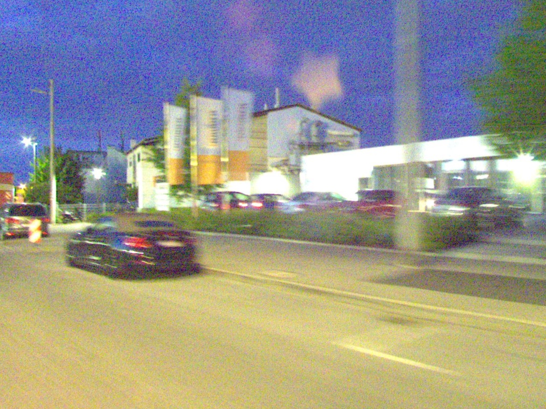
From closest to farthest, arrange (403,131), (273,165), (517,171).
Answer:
(403,131) → (517,171) → (273,165)

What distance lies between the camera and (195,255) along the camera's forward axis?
1062 cm

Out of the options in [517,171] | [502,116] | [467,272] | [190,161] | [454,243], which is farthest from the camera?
[190,161]

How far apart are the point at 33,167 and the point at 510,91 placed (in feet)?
207

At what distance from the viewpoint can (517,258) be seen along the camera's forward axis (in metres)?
9.84

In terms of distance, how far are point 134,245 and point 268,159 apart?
153ft

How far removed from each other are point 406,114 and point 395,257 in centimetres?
367

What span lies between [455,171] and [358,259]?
724 inches

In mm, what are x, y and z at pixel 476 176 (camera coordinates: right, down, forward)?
(12034, -1622, 26535)

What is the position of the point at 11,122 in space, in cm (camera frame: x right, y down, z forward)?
(-853, -264, 1633)

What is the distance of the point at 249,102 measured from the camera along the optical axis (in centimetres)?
2176

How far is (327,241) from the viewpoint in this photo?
1467cm

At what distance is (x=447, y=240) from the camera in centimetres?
1258

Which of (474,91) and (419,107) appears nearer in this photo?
(419,107)

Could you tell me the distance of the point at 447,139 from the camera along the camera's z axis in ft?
86.8

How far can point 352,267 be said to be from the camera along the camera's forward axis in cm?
1033

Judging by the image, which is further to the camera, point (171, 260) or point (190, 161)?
point (190, 161)

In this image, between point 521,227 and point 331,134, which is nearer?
point 521,227

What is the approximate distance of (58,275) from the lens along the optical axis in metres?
11.3

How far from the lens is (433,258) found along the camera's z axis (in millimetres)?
11138

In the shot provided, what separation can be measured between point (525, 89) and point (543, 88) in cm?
157

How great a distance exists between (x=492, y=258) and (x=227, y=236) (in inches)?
419

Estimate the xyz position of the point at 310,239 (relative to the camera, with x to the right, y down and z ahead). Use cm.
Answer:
(125, 113, 1527)
